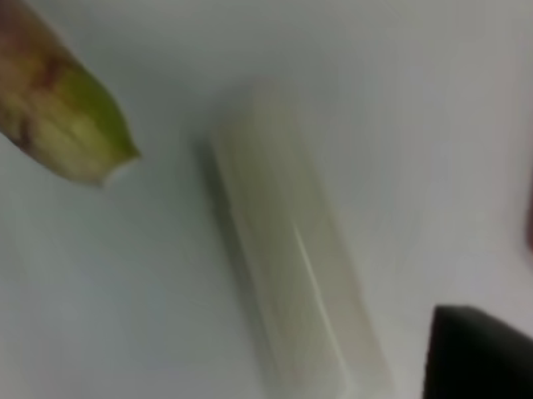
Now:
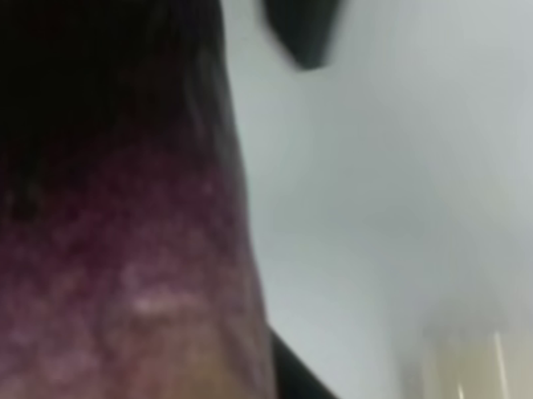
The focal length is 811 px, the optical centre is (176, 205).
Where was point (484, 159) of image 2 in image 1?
out of view
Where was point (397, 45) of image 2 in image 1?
out of view
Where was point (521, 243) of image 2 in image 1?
[299, 48]
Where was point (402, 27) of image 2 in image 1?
out of view
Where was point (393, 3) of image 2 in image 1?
out of view
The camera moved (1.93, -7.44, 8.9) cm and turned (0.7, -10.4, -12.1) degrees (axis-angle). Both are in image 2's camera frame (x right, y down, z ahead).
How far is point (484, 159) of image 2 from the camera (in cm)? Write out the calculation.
Match in image 1: out of view, so can't triangulate
Depth ~ 37.2 cm
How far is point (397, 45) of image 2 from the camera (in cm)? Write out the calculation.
Match in image 1: out of view, so can't triangulate
Depth ~ 40.0 cm
